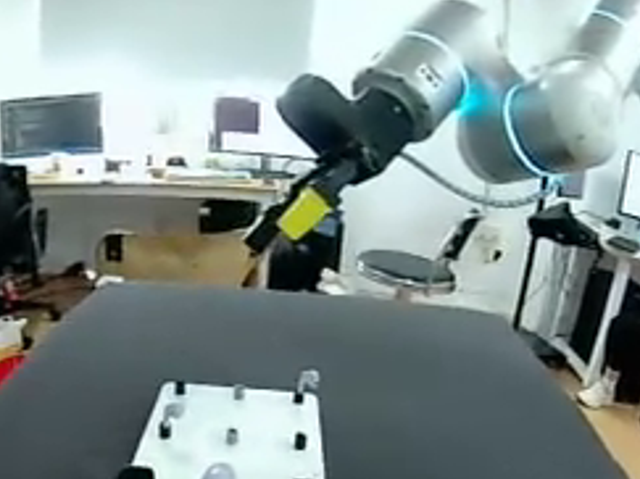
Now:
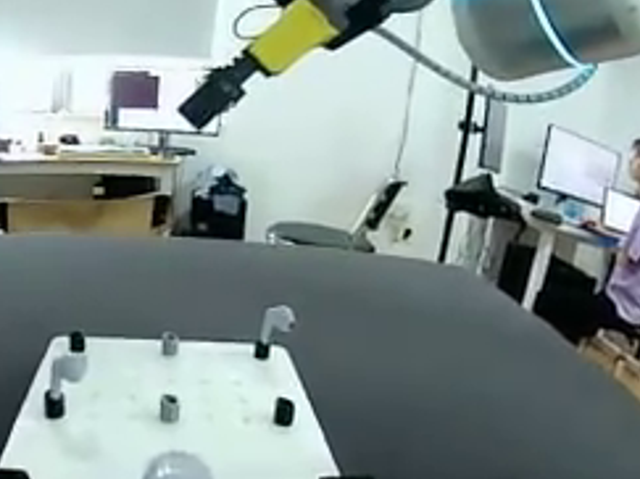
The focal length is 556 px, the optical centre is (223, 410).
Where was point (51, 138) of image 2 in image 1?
[159, 160]
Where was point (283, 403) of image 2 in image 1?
[299, 436]
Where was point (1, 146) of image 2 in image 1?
[111, 166]
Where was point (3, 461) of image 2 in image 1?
[136, 462]
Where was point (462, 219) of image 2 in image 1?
[545, 245]
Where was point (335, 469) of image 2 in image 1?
[318, 477]
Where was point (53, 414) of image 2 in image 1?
[164, 436]
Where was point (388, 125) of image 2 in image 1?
hidden
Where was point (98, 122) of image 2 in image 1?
[203, 144]
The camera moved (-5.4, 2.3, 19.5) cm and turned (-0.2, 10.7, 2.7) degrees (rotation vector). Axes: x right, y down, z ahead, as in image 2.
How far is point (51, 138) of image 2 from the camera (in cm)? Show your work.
Same point in image 1: (159, 160)
Lens distortion: too large to triangulate
Estimated depth ≈ 225.5 cm
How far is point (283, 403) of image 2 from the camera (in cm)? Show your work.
Same point in image 1: (299, 436)
Lens distortion: small
Corrected for the turn = (299, 436) rotated by (0.2, -10.7, -2.7) degrees = (196, 433)
Disparity in x = 196 - 283 = -87 px
Pixels from centre = 196 - 223 = -27 px
Depth = (focal length × move right - pixels from centre × move ahead) / disparity = (556 × (-5.4) - (-27) × 19.5) / (-87) = (-3002.4 - (-526.5)) / (-87) = -2475.9 / (-87) = 28.5 cm
